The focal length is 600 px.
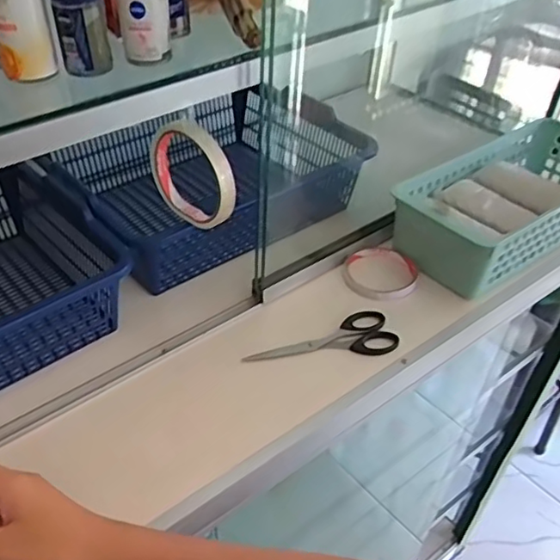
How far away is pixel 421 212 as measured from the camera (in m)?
0.646

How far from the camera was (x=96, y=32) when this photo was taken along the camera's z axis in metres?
0.451

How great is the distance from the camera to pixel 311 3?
2.215 m

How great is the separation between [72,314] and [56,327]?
2.1 centimetres

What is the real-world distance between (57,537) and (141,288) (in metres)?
0.325

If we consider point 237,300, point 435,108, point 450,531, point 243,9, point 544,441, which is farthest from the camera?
point 544,441

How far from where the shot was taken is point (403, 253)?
70.6 cm

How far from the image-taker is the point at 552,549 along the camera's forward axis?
5.252 feet

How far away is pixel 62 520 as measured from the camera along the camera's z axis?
375 millimetres

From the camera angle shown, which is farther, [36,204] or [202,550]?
[36,204]

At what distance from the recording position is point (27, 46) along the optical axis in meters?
0.435

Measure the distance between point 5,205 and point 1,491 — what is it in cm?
41.3

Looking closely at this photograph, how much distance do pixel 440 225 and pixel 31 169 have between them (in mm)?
446

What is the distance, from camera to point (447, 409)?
2.023m

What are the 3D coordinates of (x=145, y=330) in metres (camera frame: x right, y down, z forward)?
(-0.138, 0.052, 0.599)

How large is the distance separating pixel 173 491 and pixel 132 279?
0.783 ft

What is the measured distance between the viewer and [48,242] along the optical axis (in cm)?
68.4

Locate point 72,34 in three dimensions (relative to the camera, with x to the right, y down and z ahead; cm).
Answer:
(-14.8, -17.2, 43.8)

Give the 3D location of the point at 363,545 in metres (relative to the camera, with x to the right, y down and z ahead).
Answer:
(0.203, 0.647, 1.398)

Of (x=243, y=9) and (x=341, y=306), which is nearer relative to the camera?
(x=243, y=9)

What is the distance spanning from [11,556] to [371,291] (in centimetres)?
44.0

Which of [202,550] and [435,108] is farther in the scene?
[435,108]

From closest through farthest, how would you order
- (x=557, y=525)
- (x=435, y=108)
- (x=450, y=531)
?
(x=435, y=108), (x=450, y=531), (x=557, y=525)
